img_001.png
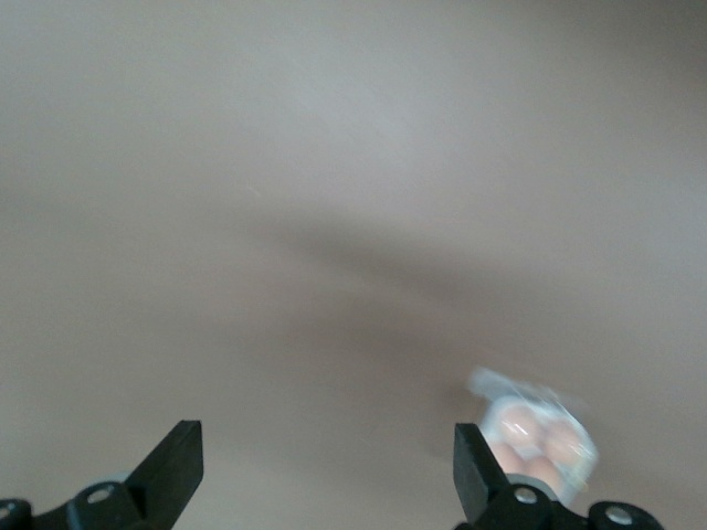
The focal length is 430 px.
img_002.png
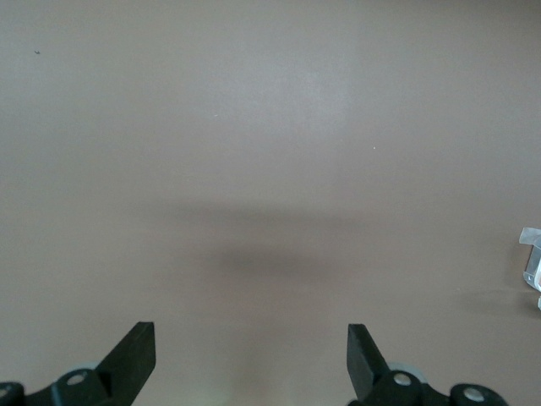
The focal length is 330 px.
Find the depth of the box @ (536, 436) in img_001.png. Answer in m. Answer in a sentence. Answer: Measured from the camera, the box @ (536, 436) in img_001.png is 0.438 metres away.
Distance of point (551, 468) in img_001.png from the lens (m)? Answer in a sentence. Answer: The camera sees point (551, 468) in img_001.png at a depth of 0.449 metres.
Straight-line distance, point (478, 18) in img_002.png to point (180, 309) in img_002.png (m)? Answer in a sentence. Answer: The distance from point (478, 18) in img_002.png to point (180, 309) in img_002.png is 0.711 metres.
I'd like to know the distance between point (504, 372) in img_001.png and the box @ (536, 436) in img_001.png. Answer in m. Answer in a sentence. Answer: Point (504, 372) in img_001.png and the box @ (536, 436) in img_001.png are 0.071 metres apart.
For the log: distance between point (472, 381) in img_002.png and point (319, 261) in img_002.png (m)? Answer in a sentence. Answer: The Euclidean distance from point (472, 381) in img_002.png to point (319, 261) in img_002.png measures 0.390 metres.
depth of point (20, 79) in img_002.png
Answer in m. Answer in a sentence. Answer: The distance between the camera and point (20, 79) in img_002.png comes out to 0.549 metres.
